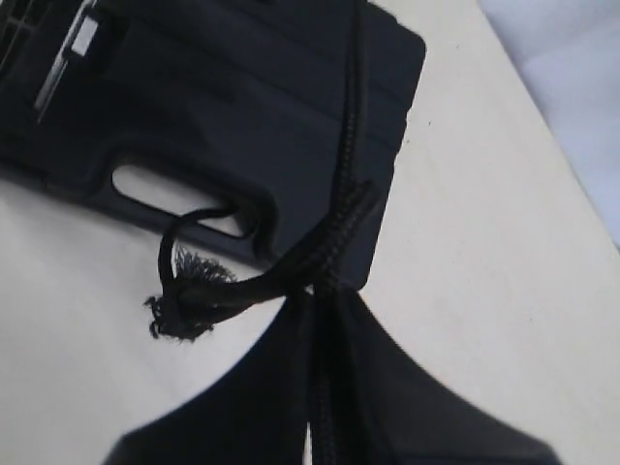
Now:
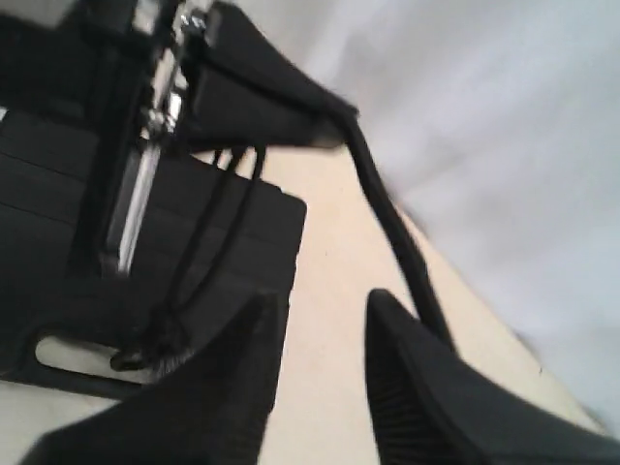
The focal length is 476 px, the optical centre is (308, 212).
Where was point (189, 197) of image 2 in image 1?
[289, 14]
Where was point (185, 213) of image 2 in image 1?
[284, 34]
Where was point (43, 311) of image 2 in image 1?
[120, 130]
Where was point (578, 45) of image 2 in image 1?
out of view
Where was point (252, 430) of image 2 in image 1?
on the gripper
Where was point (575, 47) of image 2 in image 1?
out of view
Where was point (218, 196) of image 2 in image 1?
[324, 18]
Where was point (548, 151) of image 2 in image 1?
out of view
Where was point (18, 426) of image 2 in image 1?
[93, 261]
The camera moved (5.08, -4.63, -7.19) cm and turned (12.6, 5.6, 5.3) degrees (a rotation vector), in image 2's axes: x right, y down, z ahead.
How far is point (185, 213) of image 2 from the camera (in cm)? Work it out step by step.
Match in image 1: (284, 34)
Lens distortion: small
Corrected for the turn = (284, 34) rotated by (-12.6, -5.6, -5.3) degrees = (228, 149)
Parallax in y = 149 − 213 = -64 px
Pixels from centre = 149 − 212 = -63 px
Depth = (focal length × move down − pixels from centre × move ahead) ÷ parallax = (476 × (-4.63) − (-63) × (-7.19)) ÷ (-64) = (-2203.88 − 452.97) ÷ (-64) = -2656.85 ÷ (-64) = 41.5 cm
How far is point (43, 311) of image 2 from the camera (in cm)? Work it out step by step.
Match in image 1: (120, 130)
Lens distortion: small
Corrected for the turn = (120, 130) rotated by (-12.6, -5.6, -5.3) degrees = (64, 255)
Parallax in y = 255 − 311 = -56 px
Pixels from centre = 255 − 212 = 43 px
Depth = (focal length × move down − pixels from centre × move ahead) ÷ parallax = (476 × (-4.63) − 43 × (-7.19)) ÷ (-56) = (-2203.88 − (-309.17)) ÷ (-56) = -1894.71 ÷ (-56) = 33.8 cm
